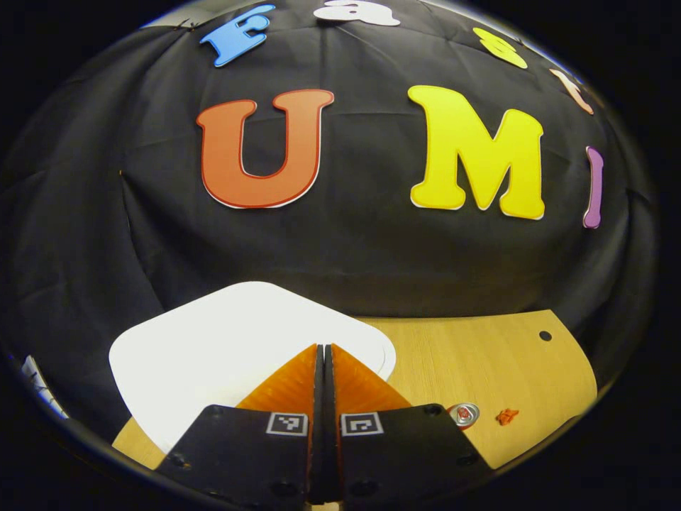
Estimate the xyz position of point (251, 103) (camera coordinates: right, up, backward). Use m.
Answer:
(-0.178, 0.360, -0.341)

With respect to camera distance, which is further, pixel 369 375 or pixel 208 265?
pixel 208 265

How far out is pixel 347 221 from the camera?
0.417 m

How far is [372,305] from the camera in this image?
0.506 metres

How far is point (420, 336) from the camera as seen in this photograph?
0.481 m

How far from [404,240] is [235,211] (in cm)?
34.1

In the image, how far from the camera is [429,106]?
31.5cm

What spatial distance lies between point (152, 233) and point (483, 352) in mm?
876

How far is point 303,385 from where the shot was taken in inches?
3.56

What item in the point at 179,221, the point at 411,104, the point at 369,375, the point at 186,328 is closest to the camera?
the point at 369,375

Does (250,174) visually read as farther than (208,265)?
No

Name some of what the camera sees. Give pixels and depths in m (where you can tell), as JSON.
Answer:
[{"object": "wooden table", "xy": [487, 361], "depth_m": 0.374}, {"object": "small orange crumpled scrap", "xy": [506, 416]}, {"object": "pop can", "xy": [464, 414]}]

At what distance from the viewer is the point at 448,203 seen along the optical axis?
384mm

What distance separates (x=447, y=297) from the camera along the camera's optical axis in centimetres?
48.3

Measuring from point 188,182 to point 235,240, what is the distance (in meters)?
0.191

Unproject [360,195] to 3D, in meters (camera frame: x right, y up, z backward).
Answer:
(0.037, 0.124, -0.398)

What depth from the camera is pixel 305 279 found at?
0.470 m

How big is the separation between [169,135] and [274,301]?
1.676ft
